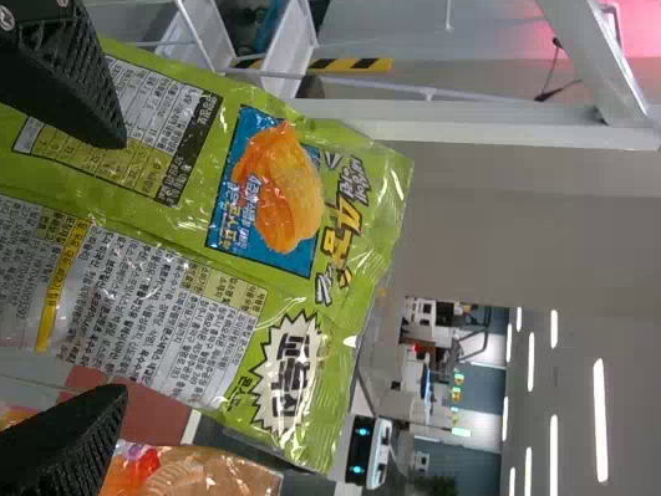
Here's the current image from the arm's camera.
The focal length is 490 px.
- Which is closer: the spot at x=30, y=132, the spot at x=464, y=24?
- the spot at x=30, y=132
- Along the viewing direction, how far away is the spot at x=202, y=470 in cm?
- about 18 centimeters
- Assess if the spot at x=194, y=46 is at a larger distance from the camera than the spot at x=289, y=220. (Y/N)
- Y
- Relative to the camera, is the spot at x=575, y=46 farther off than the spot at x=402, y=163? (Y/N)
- N
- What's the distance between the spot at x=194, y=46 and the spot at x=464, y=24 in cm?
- about 103 centimeters
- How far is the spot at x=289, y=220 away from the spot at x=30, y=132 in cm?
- about 11 centimeters
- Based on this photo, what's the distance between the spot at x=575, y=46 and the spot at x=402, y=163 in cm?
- about 10 centimeters
